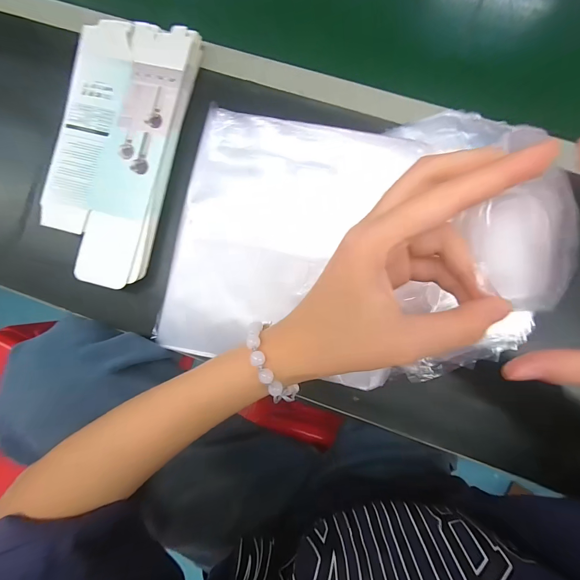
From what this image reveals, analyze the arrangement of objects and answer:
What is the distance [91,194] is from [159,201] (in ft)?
0.221

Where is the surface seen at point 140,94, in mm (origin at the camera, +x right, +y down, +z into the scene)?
(-155, -202, 307)

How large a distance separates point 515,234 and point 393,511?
0.283m

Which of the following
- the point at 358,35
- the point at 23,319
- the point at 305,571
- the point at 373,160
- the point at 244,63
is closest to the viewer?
the point at 305,571

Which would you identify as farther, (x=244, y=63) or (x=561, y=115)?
(x=561, y=115)

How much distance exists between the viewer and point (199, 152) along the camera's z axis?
0.307 meters

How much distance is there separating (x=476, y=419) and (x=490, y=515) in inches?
3.29

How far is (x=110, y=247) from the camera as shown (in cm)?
30.2

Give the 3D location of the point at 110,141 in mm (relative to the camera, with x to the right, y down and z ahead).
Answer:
(-186, -154, 307)

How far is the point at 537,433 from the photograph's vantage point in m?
0.294

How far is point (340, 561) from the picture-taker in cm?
24.2

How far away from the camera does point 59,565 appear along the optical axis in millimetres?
161

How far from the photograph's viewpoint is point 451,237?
0.504 feet

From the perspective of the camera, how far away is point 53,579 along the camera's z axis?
15.7 centimetres

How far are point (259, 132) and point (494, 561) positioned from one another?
0.426 metres

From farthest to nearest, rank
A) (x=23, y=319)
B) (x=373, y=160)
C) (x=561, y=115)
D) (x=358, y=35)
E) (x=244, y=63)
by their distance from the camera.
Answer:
1. (x=23, y=319)
2. (x=358, y=35)
3. (x=561, y=115)
4. (x=244, y=63)
5. (x=373, y=160)

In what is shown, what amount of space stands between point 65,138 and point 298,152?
0.242 metres

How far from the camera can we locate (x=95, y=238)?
30.4 centimetres

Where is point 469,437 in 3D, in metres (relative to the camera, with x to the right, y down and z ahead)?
(0.185, 0.153, 0.307)

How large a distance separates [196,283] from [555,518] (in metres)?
0.381

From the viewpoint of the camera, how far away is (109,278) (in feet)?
0.982

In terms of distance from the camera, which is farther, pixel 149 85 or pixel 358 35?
pixel 358 35

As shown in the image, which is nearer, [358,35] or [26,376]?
[26,376]
